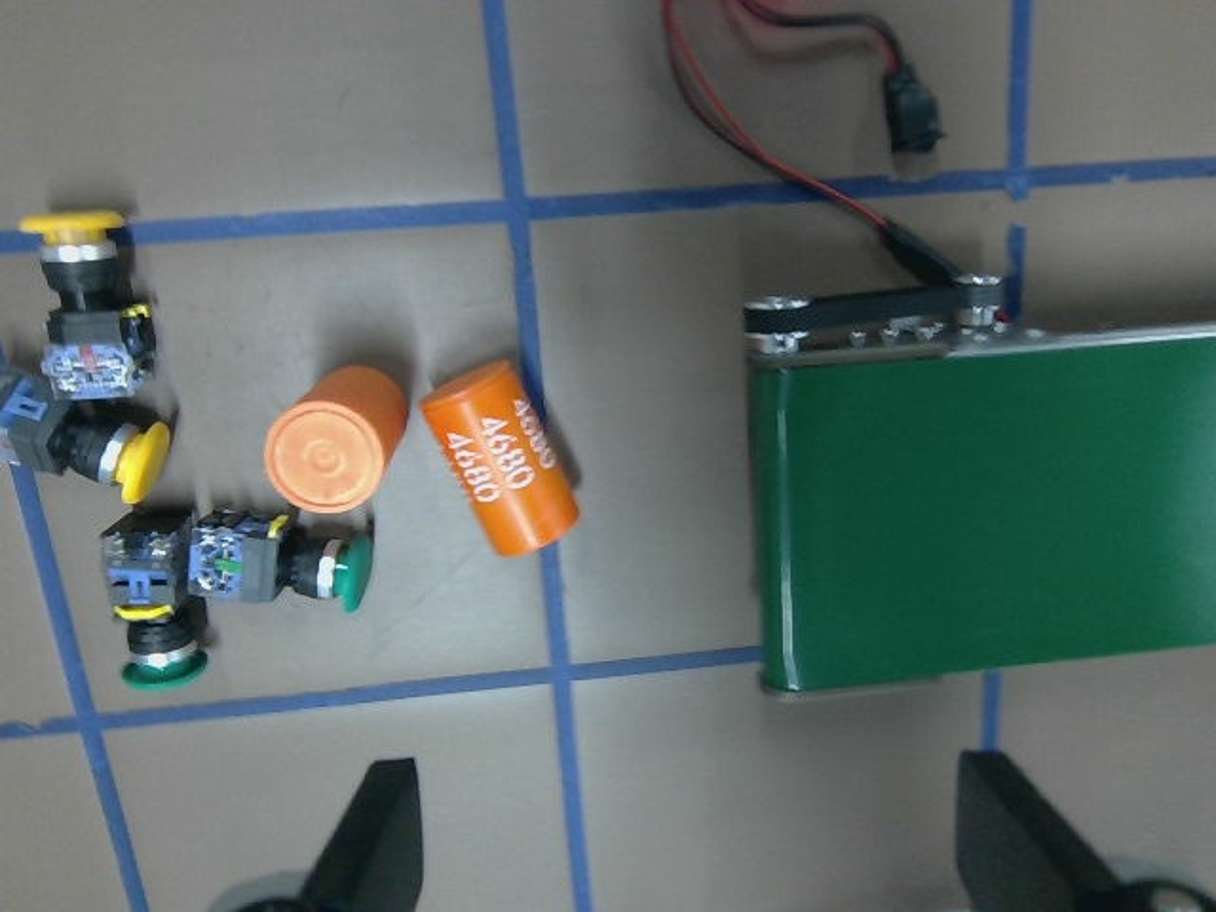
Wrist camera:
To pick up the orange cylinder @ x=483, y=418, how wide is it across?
4.2 cm
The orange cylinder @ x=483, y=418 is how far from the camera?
38.0 cm
